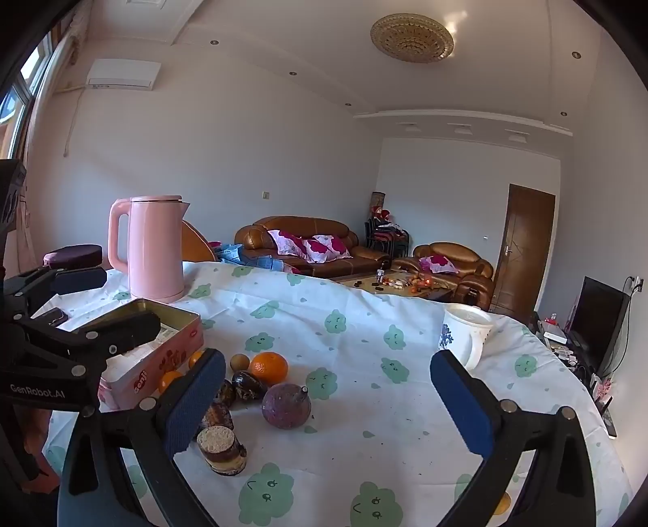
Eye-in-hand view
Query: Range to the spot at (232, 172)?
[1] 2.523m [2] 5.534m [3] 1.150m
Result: 1
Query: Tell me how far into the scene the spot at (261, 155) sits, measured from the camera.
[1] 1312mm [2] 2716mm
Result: 2
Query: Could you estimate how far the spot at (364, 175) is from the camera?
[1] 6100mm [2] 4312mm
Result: 2
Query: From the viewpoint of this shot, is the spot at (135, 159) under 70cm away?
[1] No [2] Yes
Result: 1
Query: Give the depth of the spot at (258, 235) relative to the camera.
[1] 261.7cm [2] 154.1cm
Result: 1
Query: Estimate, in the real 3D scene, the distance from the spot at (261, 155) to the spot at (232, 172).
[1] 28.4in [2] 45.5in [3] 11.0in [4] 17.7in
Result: 4
